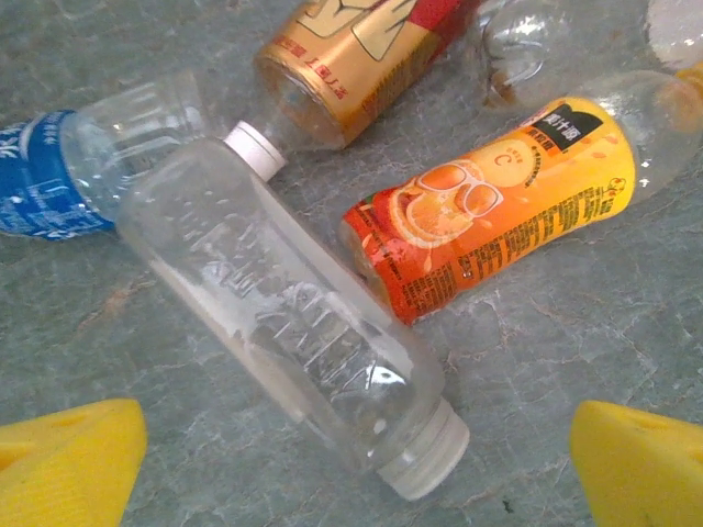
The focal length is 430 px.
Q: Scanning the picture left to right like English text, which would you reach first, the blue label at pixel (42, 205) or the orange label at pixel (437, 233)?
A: the blue label
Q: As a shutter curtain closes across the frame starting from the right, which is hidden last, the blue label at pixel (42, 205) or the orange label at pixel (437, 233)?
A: the blue label
